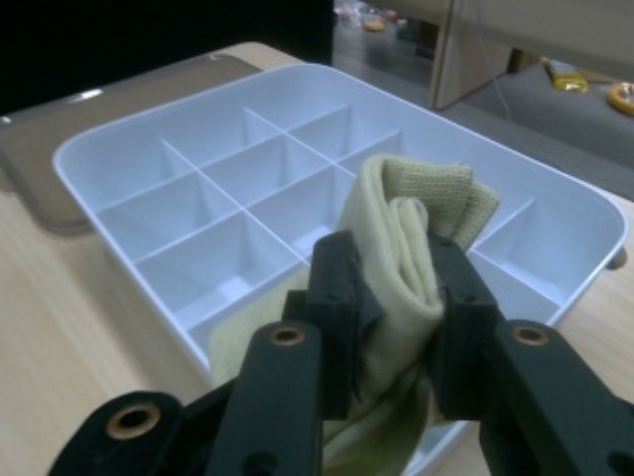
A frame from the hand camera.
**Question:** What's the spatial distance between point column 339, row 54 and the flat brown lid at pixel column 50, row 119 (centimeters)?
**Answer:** approx. 236.0 cm

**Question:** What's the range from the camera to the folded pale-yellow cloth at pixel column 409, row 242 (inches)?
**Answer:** approx. 3.5 in

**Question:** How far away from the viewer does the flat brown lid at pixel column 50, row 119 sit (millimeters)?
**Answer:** approx. 481 mm

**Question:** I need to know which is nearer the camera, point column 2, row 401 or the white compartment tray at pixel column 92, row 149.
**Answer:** point column 2, row 401

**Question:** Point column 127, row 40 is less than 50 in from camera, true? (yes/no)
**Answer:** yes

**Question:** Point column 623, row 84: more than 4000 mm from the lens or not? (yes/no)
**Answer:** no

